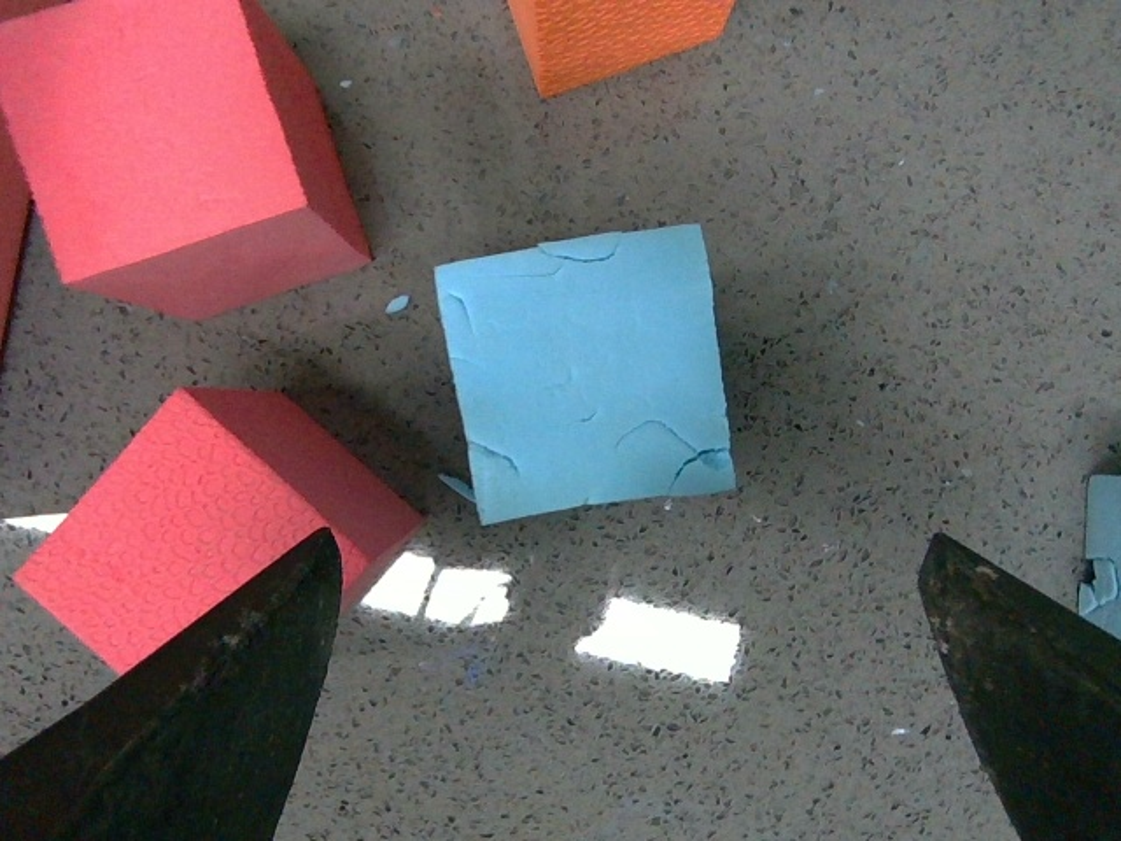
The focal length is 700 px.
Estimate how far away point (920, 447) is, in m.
0.22
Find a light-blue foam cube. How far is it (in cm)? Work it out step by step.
Position in the image: (587, 372)
Edge pixels: (557, 241), (594, 505)
Size in pixels = sqrt((594 - 557)^2 + (505 - 241)^2) = 267 px
True size ≈ 5.9 cm
Depth = focal length * true size / size in pixels = 700 * 5.9 / 267 = 15.5 cm
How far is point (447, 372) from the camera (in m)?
0.21
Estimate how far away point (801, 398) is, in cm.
21.6
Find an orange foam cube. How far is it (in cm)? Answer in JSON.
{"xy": [613, 35], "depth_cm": 19.2}
